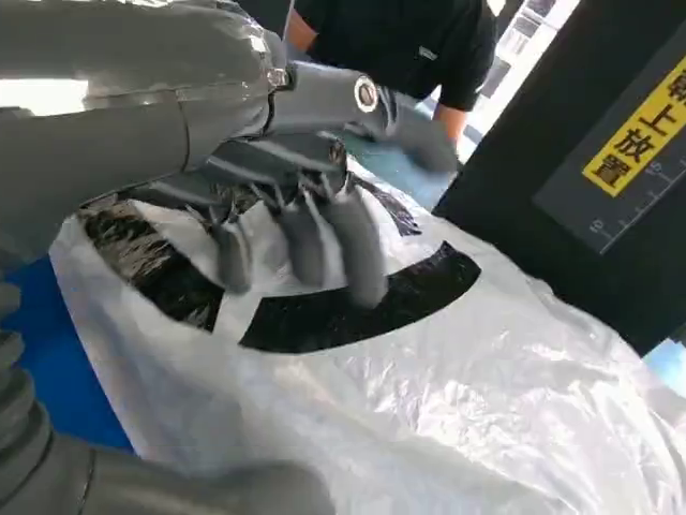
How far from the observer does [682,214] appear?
22.2cm

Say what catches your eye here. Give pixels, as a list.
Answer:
- crinkled parcel (483, 398)

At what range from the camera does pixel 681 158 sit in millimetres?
219

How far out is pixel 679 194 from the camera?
221 mm

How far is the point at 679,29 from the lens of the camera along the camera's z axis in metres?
0.213
